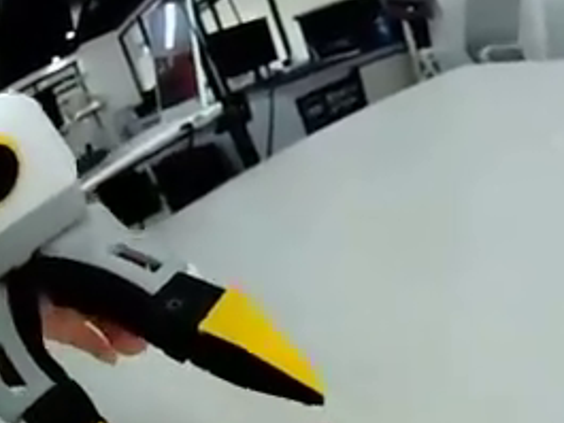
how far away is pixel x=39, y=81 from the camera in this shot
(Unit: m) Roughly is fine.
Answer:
About 4.71 m.
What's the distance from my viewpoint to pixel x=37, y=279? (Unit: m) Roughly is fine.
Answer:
About 0.17 m.
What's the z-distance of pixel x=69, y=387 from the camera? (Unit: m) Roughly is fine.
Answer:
0.13 m, roughly.
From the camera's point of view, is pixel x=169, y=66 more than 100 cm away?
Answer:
No
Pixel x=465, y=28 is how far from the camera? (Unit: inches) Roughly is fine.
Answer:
Depth: 88 in.
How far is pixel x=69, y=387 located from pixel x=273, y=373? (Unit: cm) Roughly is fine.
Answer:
It comes to 7 cm.
